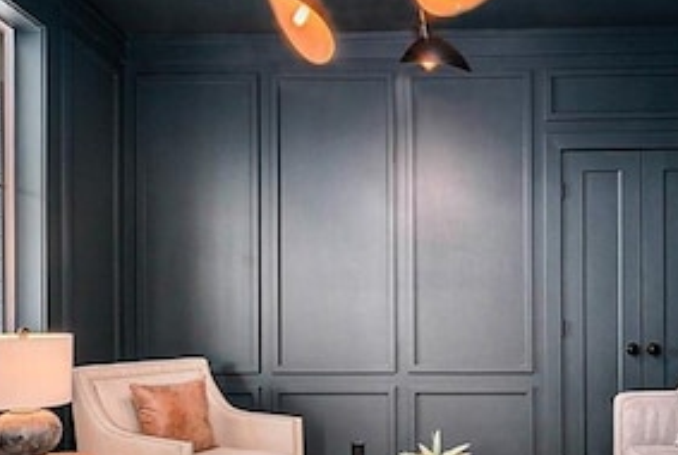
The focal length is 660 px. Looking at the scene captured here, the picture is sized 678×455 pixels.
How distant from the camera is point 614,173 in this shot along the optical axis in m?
3.82

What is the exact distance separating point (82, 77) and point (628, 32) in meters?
3.04

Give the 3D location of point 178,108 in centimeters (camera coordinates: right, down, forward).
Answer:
(-94, -67, 415)

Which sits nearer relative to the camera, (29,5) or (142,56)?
(29,5)

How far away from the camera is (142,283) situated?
13.3ft

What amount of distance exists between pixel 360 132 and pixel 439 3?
198 cm

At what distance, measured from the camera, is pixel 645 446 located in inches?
113

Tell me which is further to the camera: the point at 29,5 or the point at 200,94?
the point at 200,94

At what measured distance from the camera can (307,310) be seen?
3.92 metres

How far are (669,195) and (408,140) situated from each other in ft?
5.10

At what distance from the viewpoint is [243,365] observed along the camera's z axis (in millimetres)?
3914

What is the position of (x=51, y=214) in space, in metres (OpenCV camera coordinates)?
(-1.37, -0.04, 3.33)

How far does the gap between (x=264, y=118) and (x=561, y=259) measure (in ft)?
6.36

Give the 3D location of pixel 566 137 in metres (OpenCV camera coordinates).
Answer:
(1.34, -0.51, 3.88)

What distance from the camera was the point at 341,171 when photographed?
4.00 metres

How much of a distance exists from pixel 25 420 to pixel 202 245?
177cm

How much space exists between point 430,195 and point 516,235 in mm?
561

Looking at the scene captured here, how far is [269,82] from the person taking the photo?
4.10m

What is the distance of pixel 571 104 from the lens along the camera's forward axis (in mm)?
3910

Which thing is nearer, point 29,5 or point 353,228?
point 29,5

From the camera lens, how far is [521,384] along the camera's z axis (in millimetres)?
3725
